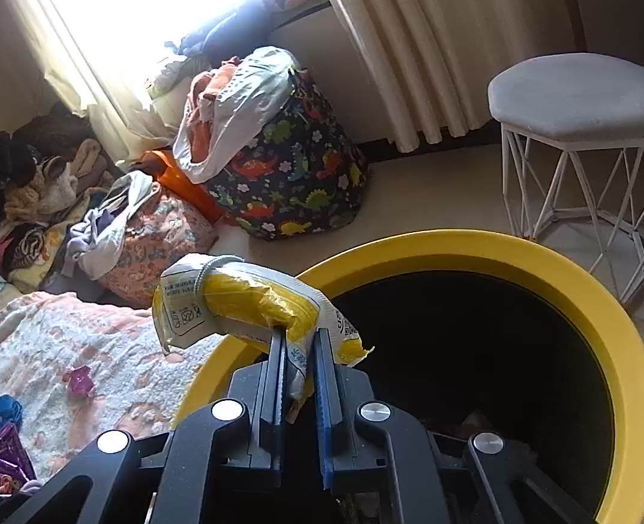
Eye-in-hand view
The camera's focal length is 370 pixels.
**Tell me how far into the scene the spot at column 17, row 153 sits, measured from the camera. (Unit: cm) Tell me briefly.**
The depth is 120.5 cm.

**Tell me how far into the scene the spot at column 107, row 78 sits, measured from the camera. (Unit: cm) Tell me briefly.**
The depth is 130.7 cm.

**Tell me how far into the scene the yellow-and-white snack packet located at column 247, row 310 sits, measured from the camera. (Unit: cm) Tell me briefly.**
The depth is 12.7 cm.

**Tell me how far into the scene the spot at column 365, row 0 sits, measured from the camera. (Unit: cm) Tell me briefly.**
The depth is 84.2 cm.

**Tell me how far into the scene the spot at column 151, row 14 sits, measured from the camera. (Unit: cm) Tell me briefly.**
The depth is 136.2 cm.

